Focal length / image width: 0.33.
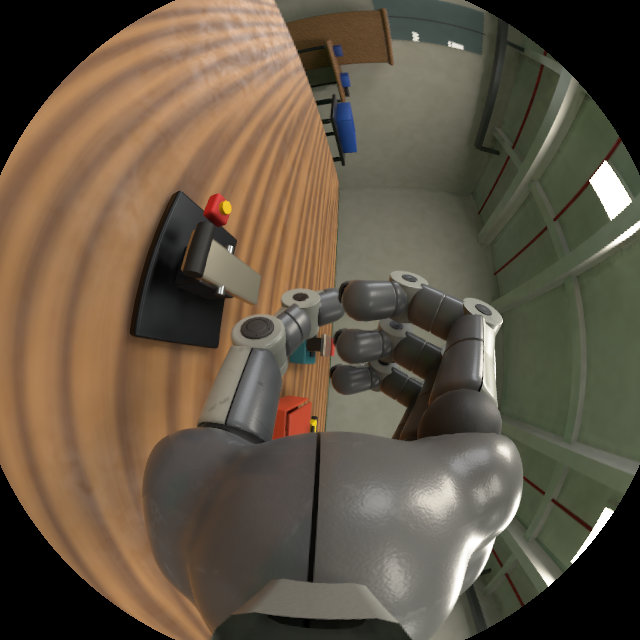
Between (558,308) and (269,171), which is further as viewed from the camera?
(558,308)

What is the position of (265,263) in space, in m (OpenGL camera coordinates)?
(-0.094, 0.098, -0.349)

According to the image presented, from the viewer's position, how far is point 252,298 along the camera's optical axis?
214 millimetres

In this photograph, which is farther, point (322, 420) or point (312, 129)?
point (322, 420)

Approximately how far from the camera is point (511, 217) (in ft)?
10.106

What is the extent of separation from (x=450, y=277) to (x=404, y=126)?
3.972 meters

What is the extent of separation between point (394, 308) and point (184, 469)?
0.099 meters

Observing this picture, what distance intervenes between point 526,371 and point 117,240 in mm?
5413

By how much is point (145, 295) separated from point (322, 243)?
677 mm

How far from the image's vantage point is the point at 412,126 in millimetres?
3150

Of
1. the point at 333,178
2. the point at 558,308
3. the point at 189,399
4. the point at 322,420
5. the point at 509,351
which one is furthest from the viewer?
the point at 509,351

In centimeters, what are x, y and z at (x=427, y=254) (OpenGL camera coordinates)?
(280.4, 170.8, -485.6)

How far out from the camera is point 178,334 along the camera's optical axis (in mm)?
163

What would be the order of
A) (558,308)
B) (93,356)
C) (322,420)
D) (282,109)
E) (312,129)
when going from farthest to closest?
(558,308), (322,420), (312,129), (282,109), (93,356)

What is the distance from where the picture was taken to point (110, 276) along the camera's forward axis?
0.334 feet

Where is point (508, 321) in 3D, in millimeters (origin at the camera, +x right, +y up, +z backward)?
(4611, -37, -3733)

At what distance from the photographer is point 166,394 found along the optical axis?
6.19 inches

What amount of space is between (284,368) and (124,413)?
0.149m

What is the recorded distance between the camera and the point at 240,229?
0.884 ft

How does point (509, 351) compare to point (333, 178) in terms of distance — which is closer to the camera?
point (333, 178)

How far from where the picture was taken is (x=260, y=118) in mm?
256

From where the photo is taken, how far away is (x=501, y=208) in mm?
3035

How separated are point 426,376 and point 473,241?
258.60 inches
